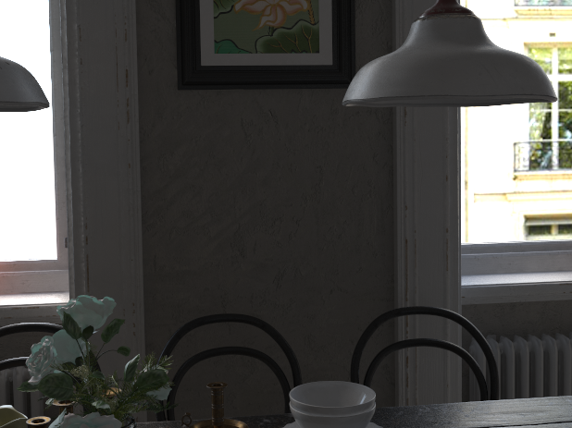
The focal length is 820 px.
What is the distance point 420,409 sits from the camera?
79.8 inches

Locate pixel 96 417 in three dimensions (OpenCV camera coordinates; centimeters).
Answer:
(-27, 29, 116)

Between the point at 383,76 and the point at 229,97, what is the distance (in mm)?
1038

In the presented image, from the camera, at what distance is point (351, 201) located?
2.44 meters

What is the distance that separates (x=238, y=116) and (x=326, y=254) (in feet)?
1.59

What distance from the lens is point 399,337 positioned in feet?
8.09

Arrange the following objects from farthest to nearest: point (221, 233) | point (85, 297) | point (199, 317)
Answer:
point (221, 233) > point (199, 317) > point (85, 297)

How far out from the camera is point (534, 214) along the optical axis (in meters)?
6.78

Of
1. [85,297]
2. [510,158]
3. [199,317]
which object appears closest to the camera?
[85,297]

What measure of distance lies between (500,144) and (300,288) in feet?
15.2

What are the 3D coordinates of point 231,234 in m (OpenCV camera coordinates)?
(-0.16, 0.06, 2.39)

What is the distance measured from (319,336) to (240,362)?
0.25m

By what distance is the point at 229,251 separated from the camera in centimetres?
239

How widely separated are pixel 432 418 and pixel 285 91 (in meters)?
1.00

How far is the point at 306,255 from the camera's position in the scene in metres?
2.43

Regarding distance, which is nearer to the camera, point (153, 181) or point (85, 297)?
point (85, 297)

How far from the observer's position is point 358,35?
2.40 meters

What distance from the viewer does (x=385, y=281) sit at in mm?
2480

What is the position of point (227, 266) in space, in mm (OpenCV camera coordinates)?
(-172, 154, 2397)

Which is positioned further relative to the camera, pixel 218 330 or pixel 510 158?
pixel 510 158

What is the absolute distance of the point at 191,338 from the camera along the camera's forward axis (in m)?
2.40

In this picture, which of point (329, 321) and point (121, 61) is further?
point (329, 321)

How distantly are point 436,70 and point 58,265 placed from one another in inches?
68.7
